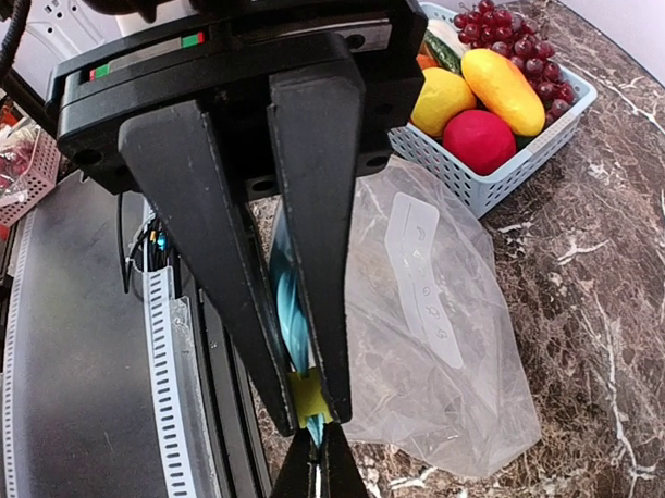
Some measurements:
The distance from the camera to the point at <311, 240> is 7.4 centimeters.
Judging by eye, the point at <35, 65> is 44.5 centimeters from the camera.
The image puts the point at <519, 102> at a depth of 31.4 centimeters.
Relative to the camera, the point at <44, 437> sits at a depth of 38.2 centimeters.
The 3D distance between the point at <44, 437> and the point at <311, 240> comes to 58.7 centimeters.
